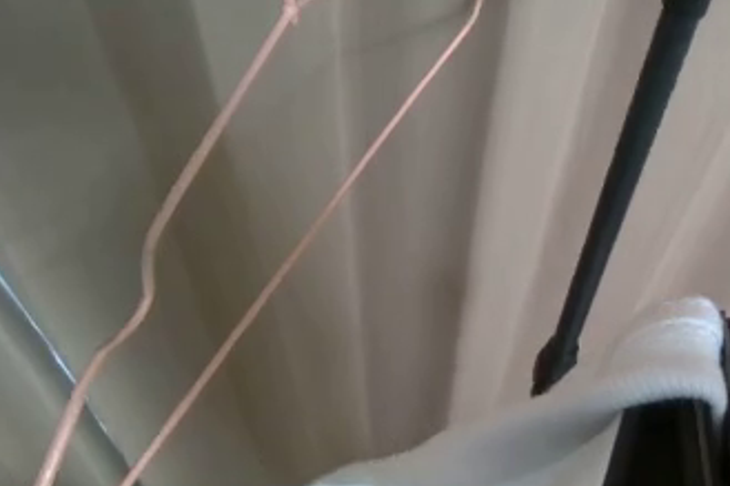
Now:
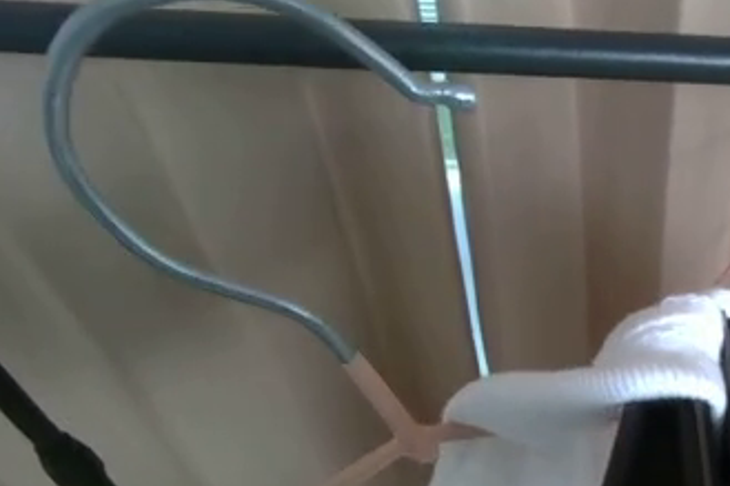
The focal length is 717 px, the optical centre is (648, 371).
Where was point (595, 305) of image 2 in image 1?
[149, 179]
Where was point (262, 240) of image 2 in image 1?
out of view
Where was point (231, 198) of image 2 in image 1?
out of view
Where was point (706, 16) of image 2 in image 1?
out of view
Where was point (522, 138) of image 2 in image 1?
out of view
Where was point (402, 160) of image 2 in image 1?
out of view
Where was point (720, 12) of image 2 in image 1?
out of view
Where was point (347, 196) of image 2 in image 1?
out of view
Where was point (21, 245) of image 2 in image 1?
out of view
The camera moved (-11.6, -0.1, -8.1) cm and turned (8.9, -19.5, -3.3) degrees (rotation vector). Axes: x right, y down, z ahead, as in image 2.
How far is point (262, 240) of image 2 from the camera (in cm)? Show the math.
In image 1: out of view, so can't triangulate
Depth by eye ≈ 59.6 cm
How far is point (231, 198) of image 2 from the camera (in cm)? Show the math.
In image 1: out of view, so can't triangulate
Depth by eye ≈ 56.1 cm
